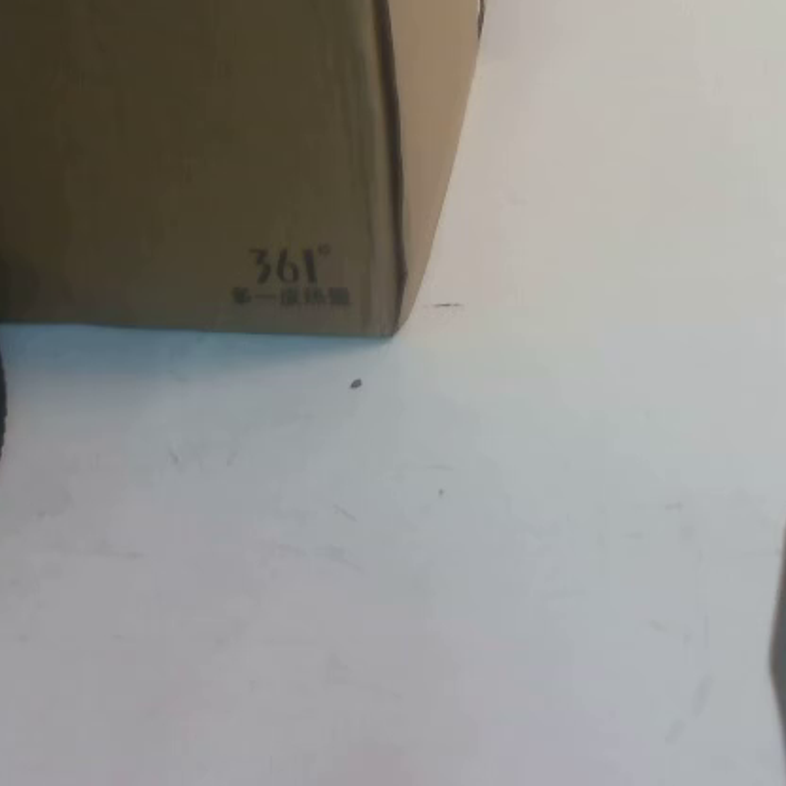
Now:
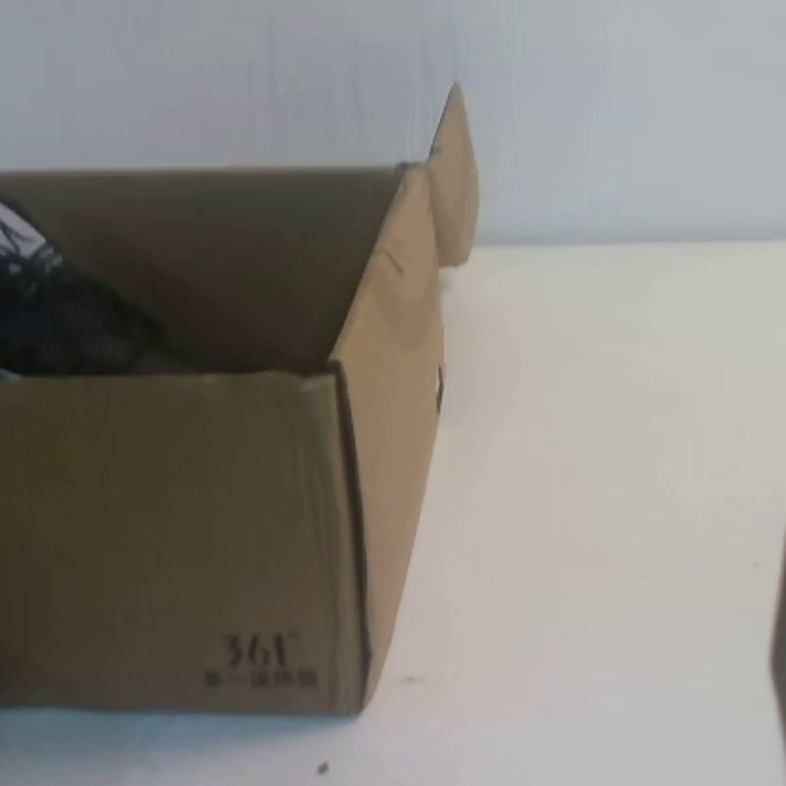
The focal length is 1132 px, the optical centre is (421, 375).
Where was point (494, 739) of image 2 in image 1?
[531, 363]
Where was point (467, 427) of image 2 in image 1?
[510, 60]
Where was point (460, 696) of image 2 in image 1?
[497, 322]
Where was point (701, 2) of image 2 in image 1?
out of view
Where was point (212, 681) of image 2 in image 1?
[240, 298]
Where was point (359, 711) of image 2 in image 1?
[393, 333]
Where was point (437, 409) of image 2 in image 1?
[478, 37]
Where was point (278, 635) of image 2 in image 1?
[308, 251]
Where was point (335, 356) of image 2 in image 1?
out of view
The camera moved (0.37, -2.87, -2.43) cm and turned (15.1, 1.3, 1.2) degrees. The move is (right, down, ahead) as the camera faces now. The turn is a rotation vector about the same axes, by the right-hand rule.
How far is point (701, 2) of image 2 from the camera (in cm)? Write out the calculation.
Match in image 1: out of view, so can't triangulate
Depth ~ 69.2 cm
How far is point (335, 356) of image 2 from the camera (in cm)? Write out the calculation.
Match in image 1: out of view, so can't triangulate
Depth ~ 31.7 cm
